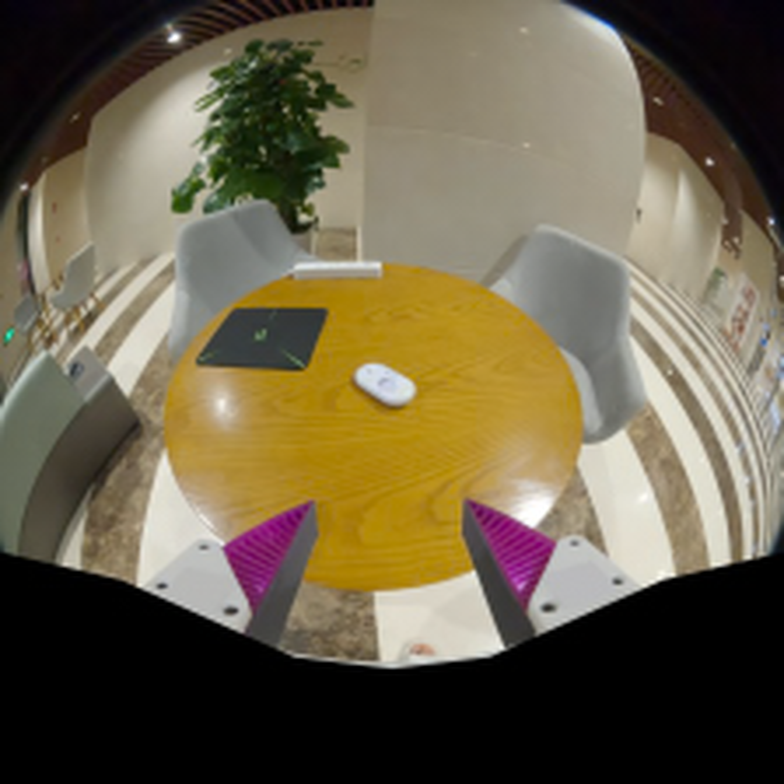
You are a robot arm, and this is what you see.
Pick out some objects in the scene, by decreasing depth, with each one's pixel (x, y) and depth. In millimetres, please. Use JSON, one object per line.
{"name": "gray chair", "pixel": [222, 257], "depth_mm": 1077}
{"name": "gray chair", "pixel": [579, 292], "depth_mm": 1041}
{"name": "white rectangular box", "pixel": [306, 271], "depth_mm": 747}
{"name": "black mouse pad", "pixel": [250, 337], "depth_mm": 576}

